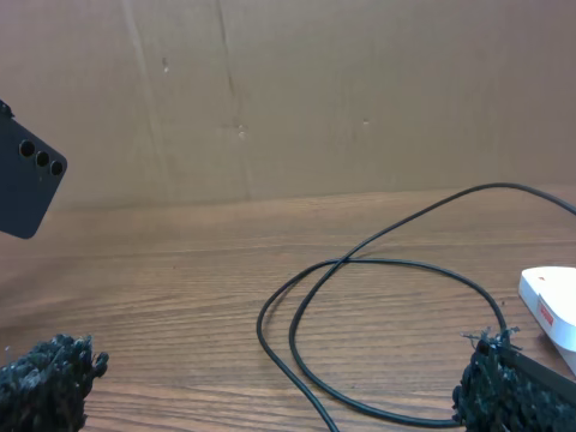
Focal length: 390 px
From the viewpoint of this photo, pixel (407, 394) is 29.2 cm away.
The distance from the camera to the charger at (499, 185) comes out to 58.7 cm.
The camera sees pixel (467, 293) at a depth of 38.5 cm.
Pixel (4, 37) lies at a distance from the charger at (499, 185) of about 80.4 cm.
